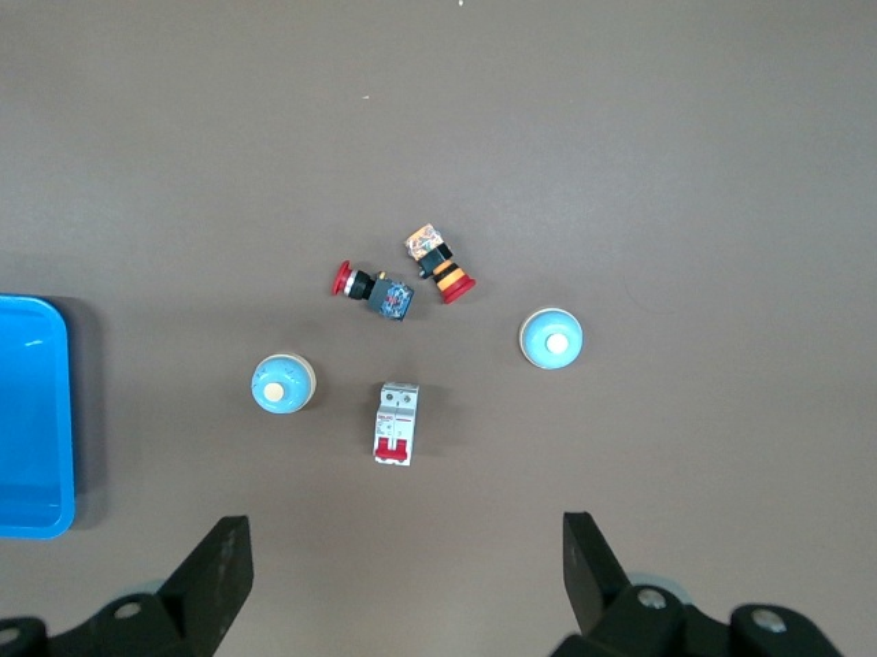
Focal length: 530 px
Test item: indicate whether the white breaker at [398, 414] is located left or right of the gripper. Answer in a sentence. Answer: With respect to the fingers, the white breaker at [398, 414] is located on the left.
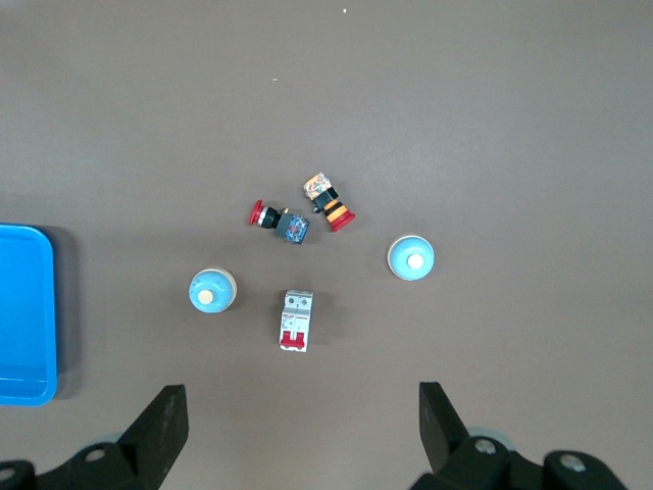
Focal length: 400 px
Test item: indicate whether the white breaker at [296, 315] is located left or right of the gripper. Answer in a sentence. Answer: With respect to the fingers, the white breaker at [296, 315] is located on the left.
